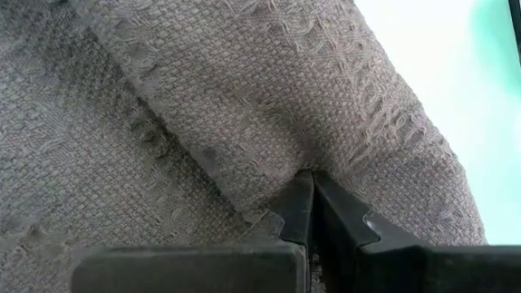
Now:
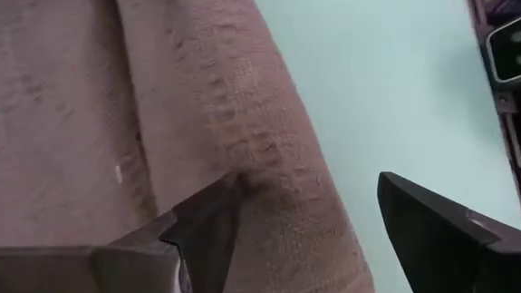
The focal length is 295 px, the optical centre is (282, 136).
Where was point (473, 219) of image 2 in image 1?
on the gripper
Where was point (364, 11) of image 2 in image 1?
out of view
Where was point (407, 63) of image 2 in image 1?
out of view
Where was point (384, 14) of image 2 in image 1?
out of view
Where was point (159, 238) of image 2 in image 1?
on the gripper
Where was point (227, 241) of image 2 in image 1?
on the gripper
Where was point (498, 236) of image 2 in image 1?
on the gripper
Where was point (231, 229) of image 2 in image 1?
on the gripper
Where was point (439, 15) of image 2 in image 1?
out of view
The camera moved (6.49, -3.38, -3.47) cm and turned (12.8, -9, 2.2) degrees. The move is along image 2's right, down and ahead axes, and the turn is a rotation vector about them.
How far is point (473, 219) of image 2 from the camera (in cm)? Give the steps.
Same point in image 1: it moves with the camera, so can't triangulate
Estimated depth ~ 6.8 cm
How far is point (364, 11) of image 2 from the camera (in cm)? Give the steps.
Same point in image 1: out of view, so can't triangulate
Estimated depth ~ 22.7 cm
